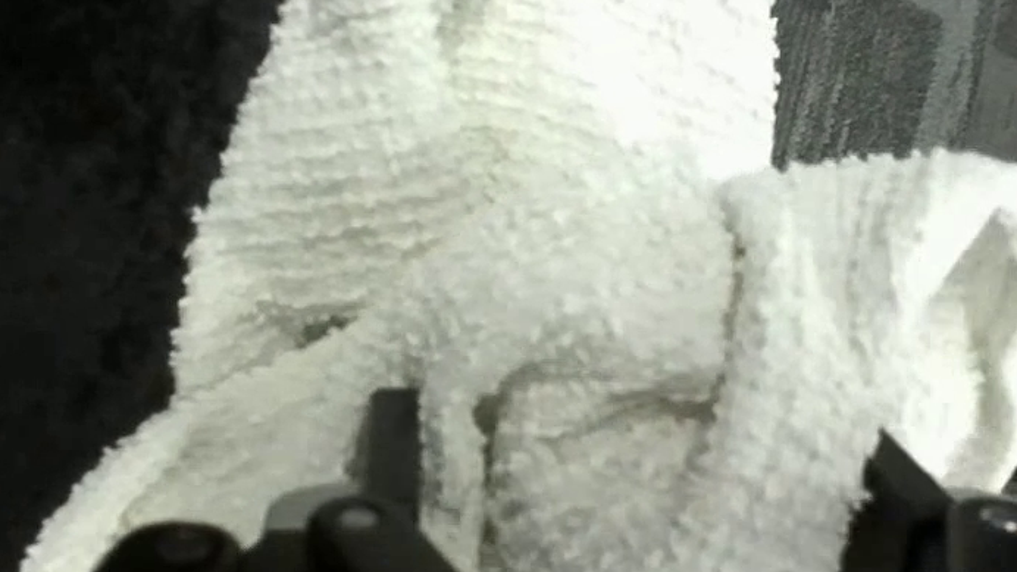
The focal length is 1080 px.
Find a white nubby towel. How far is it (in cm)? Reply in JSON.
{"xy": [603, 62], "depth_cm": 20.7}
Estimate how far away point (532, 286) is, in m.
0.155
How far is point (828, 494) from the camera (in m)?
0.148
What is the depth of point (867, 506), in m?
0.141
